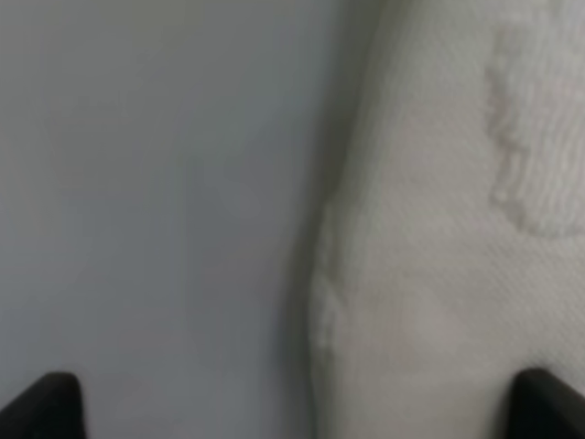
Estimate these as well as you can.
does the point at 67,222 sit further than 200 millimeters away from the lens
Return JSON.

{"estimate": false}

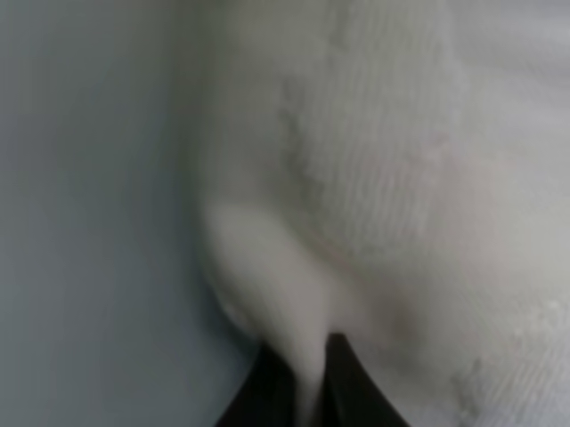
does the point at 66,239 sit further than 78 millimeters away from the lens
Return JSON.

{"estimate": true}

